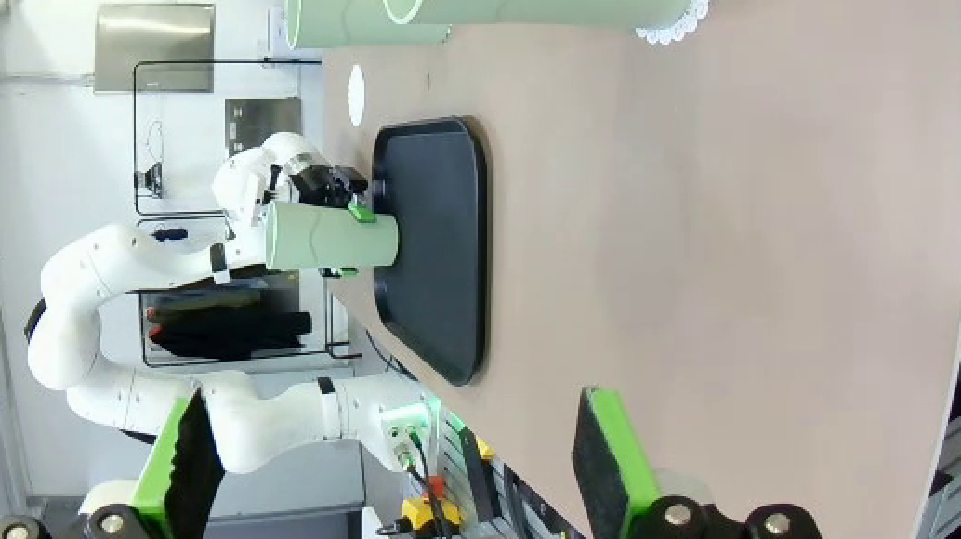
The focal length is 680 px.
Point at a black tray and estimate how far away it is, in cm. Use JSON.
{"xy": [428, 164], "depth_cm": 73.0}
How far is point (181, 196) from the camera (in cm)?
433.2
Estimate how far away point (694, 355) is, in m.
0.34
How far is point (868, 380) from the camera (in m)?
0.23
